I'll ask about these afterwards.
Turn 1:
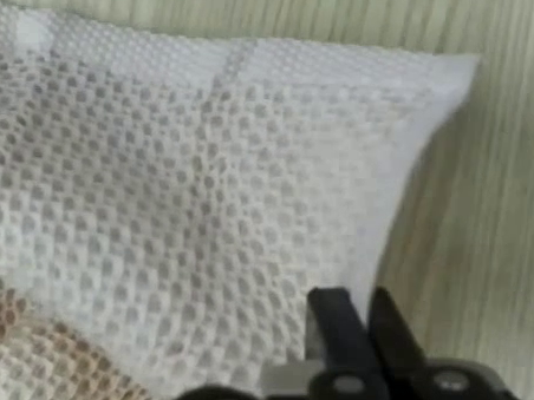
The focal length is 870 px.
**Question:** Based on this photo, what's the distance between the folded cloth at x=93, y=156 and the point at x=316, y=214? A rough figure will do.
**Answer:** around 60 millimeters

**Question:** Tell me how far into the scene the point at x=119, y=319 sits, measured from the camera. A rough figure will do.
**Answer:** around 204 millimeters

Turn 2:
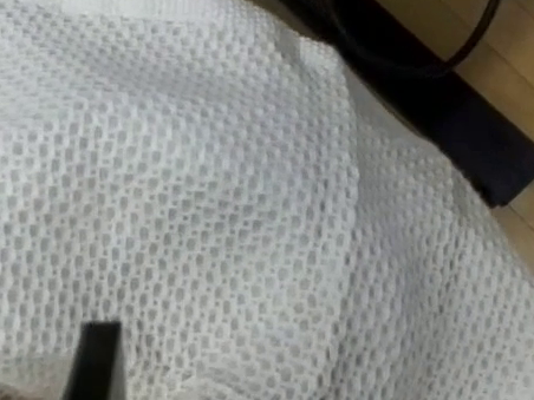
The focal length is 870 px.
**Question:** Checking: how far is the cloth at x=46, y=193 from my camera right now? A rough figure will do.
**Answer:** around 268 millimeters

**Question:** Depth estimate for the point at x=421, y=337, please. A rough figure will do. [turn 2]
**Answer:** around 295 millimeters

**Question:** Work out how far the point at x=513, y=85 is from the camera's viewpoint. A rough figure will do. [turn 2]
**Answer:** around 1054 millimeters

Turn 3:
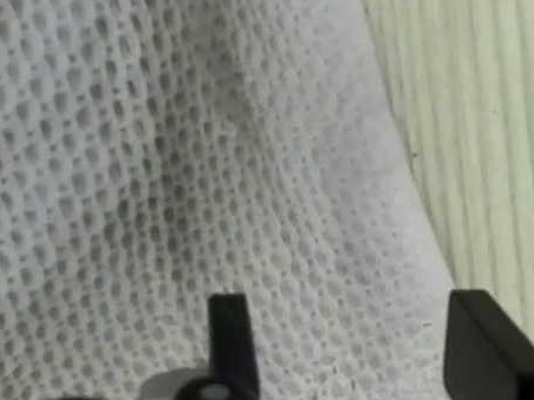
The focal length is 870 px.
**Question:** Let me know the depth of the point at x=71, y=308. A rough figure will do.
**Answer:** around 200 millimeters

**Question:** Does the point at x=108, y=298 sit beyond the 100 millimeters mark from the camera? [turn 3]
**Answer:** yes

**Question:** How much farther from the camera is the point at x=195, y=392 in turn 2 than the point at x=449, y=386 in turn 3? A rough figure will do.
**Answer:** 97 millimeters

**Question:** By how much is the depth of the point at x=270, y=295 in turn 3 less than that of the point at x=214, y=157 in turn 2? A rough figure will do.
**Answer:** 60 millimeters

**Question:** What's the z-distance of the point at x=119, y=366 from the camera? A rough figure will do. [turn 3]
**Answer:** around 210 millimeters

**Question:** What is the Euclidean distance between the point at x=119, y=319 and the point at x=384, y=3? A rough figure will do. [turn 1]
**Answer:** around 111 millimeters

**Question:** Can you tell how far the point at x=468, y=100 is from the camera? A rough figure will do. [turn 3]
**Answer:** around 224 millimeters

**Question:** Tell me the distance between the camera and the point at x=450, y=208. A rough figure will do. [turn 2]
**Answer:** around 318 millimeters

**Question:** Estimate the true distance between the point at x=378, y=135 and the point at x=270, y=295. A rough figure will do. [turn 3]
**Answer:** around 48 millimeters

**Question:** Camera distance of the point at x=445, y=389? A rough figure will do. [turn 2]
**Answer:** around 301 millimeters

